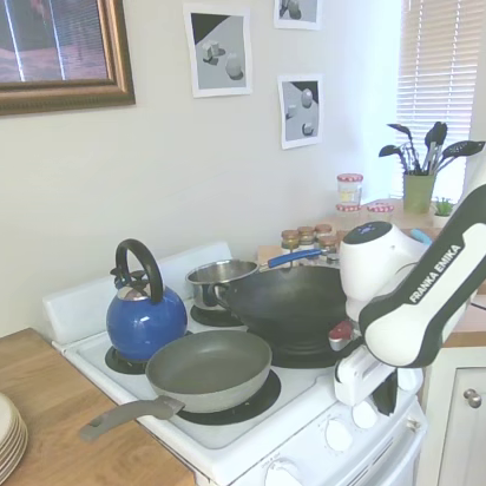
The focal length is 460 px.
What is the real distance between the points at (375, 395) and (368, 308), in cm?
28.0
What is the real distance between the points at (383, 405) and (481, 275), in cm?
38.7
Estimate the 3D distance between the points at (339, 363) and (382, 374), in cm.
9.9
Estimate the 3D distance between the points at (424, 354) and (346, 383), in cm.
17.6
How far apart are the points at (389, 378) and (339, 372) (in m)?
0.132
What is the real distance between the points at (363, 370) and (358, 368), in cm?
2.2
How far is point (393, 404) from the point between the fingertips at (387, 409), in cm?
2.1
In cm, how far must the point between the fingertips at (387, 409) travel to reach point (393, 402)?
2.4
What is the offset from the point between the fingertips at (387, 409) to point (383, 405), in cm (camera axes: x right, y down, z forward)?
-1.4, -1.4, -2.3
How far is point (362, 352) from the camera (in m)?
0.685
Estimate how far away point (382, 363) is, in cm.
71.1
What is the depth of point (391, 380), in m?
0.754
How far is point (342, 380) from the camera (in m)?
0.678
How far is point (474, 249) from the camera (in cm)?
44.1
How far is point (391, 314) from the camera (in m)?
0.523
